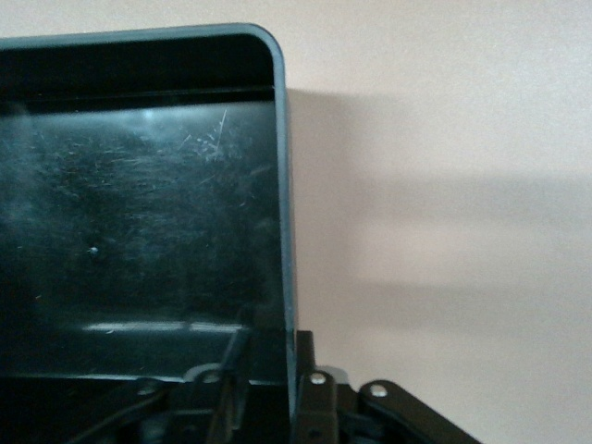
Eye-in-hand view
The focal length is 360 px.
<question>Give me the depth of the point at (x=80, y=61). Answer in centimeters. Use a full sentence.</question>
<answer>Looking through the camera, the point at (x=80, y=61) is about 15.7 cm away.</answer>
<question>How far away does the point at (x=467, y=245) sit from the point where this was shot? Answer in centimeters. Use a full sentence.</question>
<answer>The point at (x=467, y=245) lies at roughly 24.8 cm from the camera.</answer>
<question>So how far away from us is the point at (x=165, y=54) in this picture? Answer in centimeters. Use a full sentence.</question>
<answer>Along the camera's viewing axis, the point at (x=165, y=54) is 15.1 cm out.</answer>
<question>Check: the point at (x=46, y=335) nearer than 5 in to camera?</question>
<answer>Nope</answer>
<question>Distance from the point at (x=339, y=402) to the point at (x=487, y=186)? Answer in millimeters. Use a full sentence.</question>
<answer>In the real scene, the point at (x=487, y=186) and the point at (x=339, y=402) are separated by 188 mm, point to point.</answer>
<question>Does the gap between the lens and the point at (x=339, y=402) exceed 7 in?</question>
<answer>Nope</answer>
